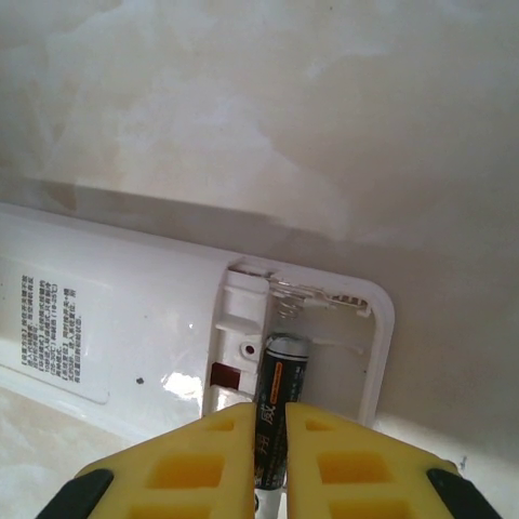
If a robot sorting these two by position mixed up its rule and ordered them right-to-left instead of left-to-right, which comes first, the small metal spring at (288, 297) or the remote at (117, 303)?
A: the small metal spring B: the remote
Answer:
A: the small metal spring
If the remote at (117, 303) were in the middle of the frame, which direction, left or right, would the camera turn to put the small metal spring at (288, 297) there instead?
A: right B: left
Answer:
A: right
